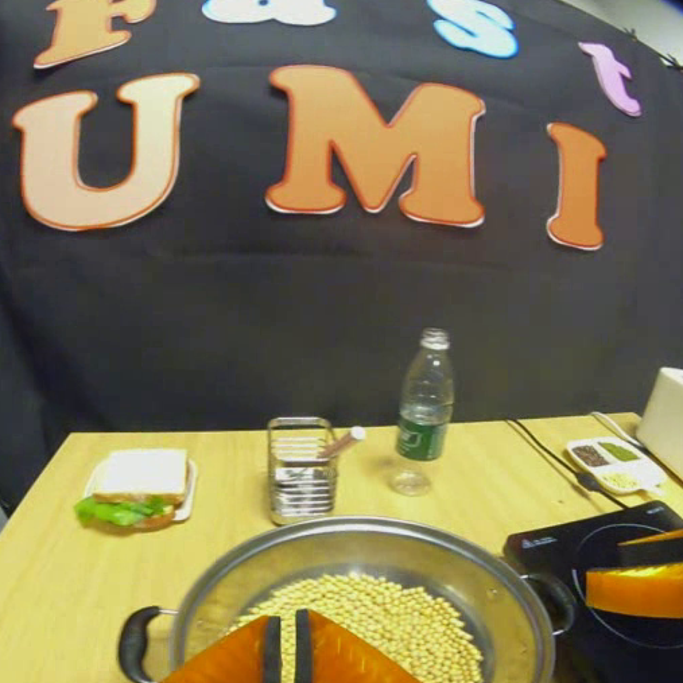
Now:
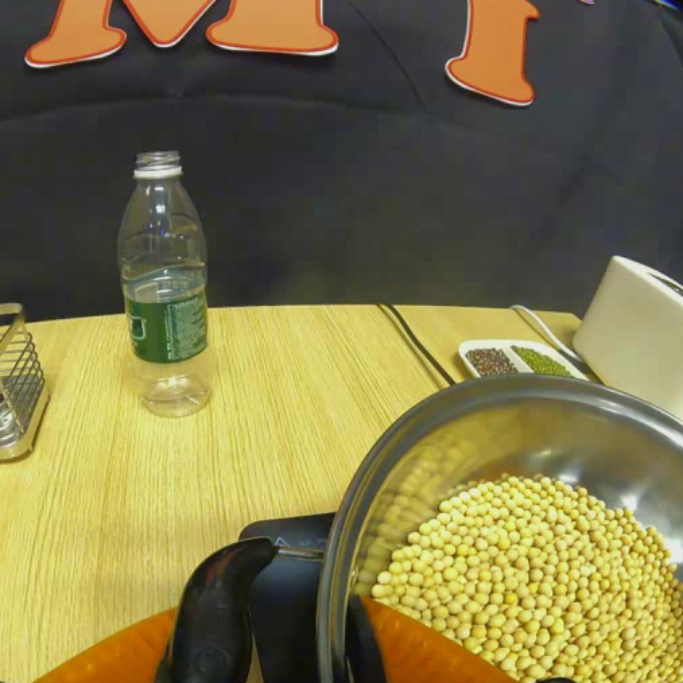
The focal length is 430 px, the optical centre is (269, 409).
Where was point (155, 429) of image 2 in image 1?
[407, 504]
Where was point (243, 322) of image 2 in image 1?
hidden
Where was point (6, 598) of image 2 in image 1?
[359, 607]
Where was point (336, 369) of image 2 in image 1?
[498, 464]
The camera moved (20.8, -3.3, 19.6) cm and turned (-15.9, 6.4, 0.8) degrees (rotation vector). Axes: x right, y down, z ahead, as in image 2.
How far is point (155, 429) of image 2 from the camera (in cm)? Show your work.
In image 1: (407, 504)
Lens distortion: too large to triangulate
Estimated depth ≈ 33.6 cm
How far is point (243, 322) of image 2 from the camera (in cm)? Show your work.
In image 1: hidden, so can't triangulate
Estimated depth ≈ 46.5 cm
